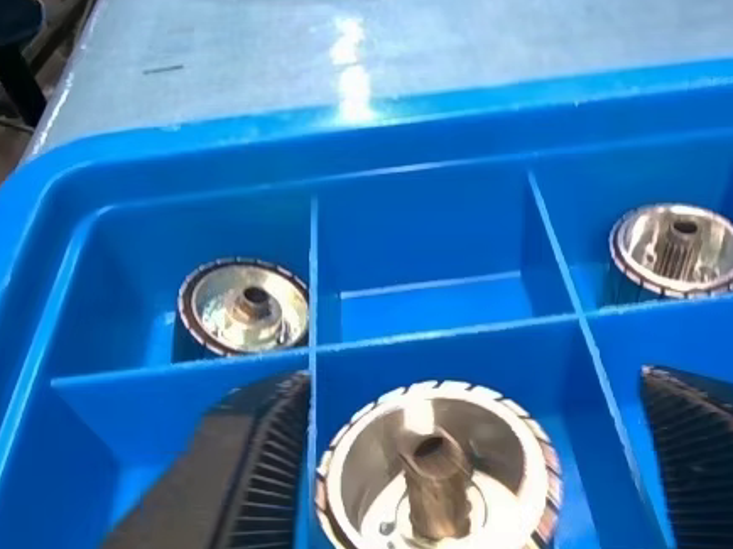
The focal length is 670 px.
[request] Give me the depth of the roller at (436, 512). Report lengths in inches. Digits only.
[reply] 4.1
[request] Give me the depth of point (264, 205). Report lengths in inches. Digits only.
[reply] 6.8
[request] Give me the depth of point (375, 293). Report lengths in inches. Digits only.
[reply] 7.6
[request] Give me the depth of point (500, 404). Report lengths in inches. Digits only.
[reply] 4.7
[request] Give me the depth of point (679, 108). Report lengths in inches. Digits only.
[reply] 6.4
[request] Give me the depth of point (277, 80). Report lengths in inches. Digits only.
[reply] 13.3
